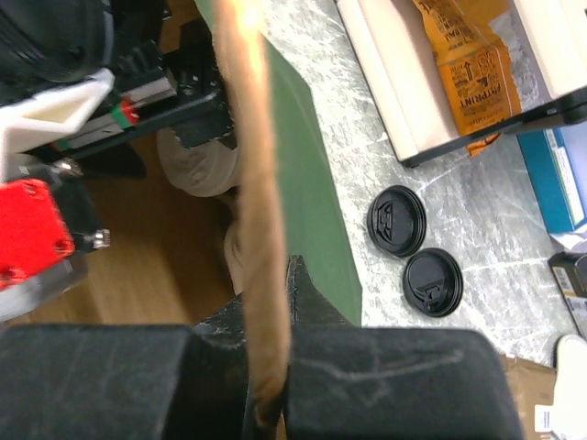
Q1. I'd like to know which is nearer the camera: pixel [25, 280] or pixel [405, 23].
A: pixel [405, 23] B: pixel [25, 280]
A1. B: pixel [25, 280]

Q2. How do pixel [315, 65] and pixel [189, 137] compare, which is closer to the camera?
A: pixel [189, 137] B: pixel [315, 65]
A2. A: pixel [189, 137]

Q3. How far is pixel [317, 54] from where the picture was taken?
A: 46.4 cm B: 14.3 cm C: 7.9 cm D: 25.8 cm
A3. A: 46.4 cm

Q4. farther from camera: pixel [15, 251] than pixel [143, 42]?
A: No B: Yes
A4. A: No

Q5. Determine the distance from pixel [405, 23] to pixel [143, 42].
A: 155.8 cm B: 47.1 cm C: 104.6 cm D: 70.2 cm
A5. B: 47.1 cm

